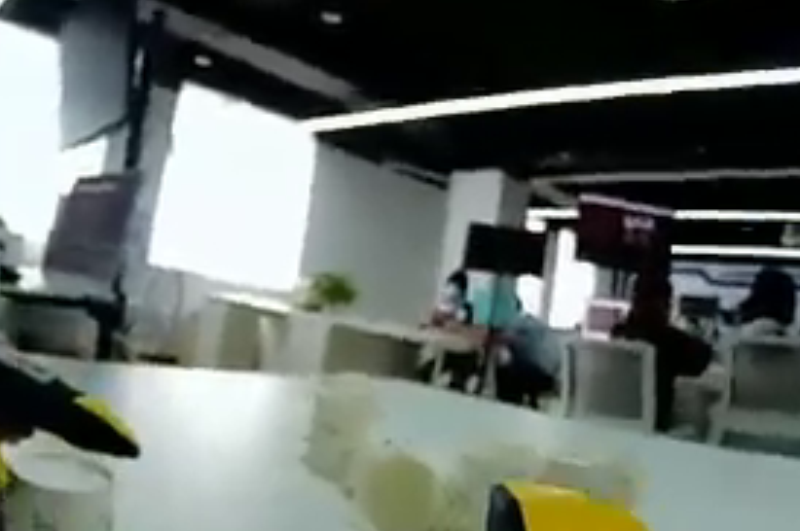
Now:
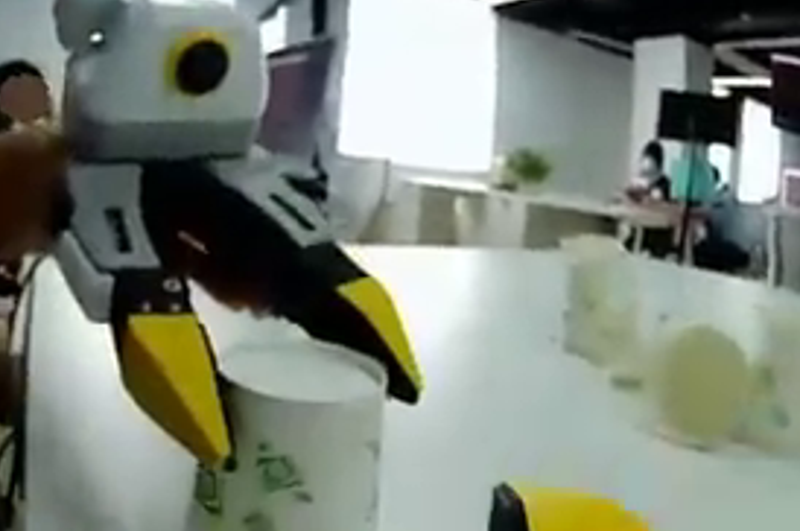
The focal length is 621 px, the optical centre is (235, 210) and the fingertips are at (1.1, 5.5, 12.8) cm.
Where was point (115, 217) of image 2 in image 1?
out of view
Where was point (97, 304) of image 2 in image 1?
out of view
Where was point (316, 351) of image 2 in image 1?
[72, 461]
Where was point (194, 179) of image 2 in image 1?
out of view
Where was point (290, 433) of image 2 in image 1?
[51, 509]
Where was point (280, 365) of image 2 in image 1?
[41, 464]
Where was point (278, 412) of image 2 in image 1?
[41, 495]
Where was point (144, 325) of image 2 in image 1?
out of view
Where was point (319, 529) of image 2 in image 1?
out of view
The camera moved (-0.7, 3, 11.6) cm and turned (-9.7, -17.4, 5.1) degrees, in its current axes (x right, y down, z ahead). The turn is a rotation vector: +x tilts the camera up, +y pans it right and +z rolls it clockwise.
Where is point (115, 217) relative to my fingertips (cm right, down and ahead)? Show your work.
In image 1: out of view, so can't triangulate
Depth ≈ 21.7 cm
Right of the camera = (x − centre x) × depth / focal length = (115 − 235) × 21.7 / 621 = -4.2 cm
Down from the camera = (y − centre y) × depth / focal length = (217 − 210) × 21.7 / 621 = 0.2 cm
Offset = (right, down, depth) − fingertips = (-4.2, 0.2, 21.7) − (1.1, 5.5, 12.8) = (-5.3, -5.3, 8.9) cm
Would the fingertips close on that exact spot? no
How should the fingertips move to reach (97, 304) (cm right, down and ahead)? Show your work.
In image 1: out of view, so can't triangulate
Depth ≈ 19.1 cm
Right of the camera = (x − centre x) × depth / focal length = (97 − 235) × 19.1 / 621 = -4.2 cm
Down from the camera = (y − centre y) × depth / focal length = (304 − 210) × 19.1 / 621 = 2.9 cm
Offset = (right, down, depth) − fingertips = (-4.2, 2.9, 19.1) − (1.1, 5.5, 12.8) = (-5.3, -2.6, 6.3) cm
Would the fingertips close on that exact spot? no
